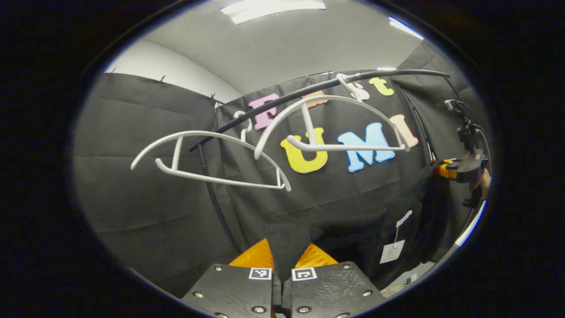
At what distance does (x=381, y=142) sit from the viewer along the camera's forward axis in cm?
79.1

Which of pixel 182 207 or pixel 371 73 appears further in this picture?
pixel 182 207

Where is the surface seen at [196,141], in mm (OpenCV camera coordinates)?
(-631, -170, 909)

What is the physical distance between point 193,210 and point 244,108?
101.0 centimetres

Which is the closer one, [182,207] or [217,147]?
[182,207]

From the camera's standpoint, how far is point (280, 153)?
1009 millimetres

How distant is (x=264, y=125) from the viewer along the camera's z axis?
3.585 ft

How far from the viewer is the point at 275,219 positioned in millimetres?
908

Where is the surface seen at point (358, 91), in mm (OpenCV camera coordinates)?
(650, -665, 917)

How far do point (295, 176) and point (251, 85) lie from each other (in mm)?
2427

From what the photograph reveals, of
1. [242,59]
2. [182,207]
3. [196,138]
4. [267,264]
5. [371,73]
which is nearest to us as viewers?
[267,264]

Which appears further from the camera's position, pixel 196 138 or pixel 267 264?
pixel 196 138

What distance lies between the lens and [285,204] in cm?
91.3

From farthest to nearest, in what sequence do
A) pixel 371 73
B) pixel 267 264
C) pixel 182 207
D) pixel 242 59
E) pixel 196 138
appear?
pixel 242 59
pixel 196 138
pixel 182 207
pixel 371 73
pixel 267 264

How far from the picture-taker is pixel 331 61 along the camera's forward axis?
6.169 feet

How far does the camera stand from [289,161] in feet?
3.220

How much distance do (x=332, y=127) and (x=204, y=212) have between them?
1.105m

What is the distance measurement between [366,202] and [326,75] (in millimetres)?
1254

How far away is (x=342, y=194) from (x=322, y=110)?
0.716 metres

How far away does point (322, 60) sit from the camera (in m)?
1.875

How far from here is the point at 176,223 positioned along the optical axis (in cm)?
56.3

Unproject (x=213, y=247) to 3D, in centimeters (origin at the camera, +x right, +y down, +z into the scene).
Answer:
(-43.8, 63.7, 68.4)
